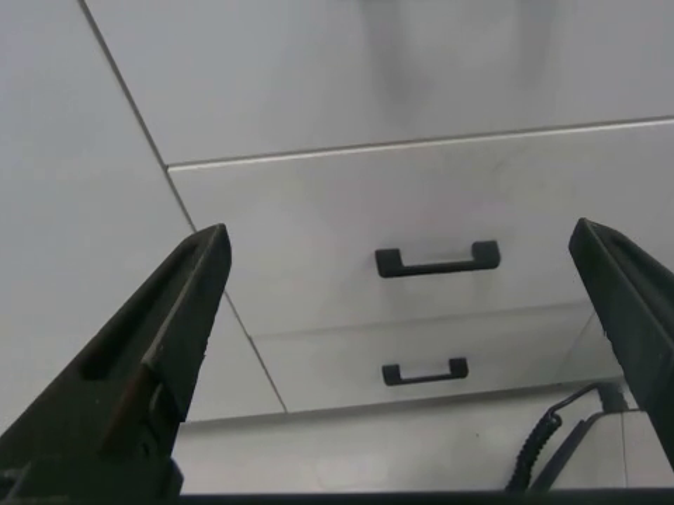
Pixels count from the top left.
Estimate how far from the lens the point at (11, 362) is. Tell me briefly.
Around 47.6 cm.

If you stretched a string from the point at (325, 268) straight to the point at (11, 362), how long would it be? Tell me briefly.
They're about 34.3 cm apart.

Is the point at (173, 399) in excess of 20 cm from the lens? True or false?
false

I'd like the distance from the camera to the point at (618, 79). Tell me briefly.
Roughly 26.4 cm from the viewpoint.

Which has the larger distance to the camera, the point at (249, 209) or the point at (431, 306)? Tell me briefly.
Probably the point at (431, 306).

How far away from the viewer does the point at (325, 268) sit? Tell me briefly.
The point at (325, 268) sits about 38.8 cm away.

